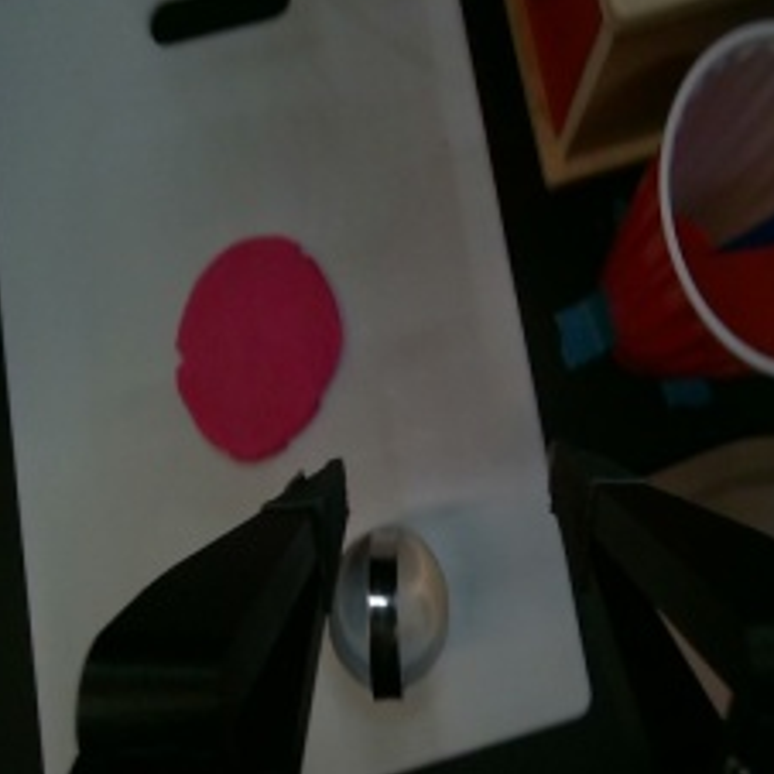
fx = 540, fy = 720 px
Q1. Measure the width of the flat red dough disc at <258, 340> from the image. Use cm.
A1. 8.1 centimetres

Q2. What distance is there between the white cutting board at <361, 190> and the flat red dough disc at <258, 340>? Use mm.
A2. 78 millimetres

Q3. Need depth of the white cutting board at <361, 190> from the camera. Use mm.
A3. 277 millimetres

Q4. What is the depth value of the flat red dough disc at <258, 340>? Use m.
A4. 0.269 metres

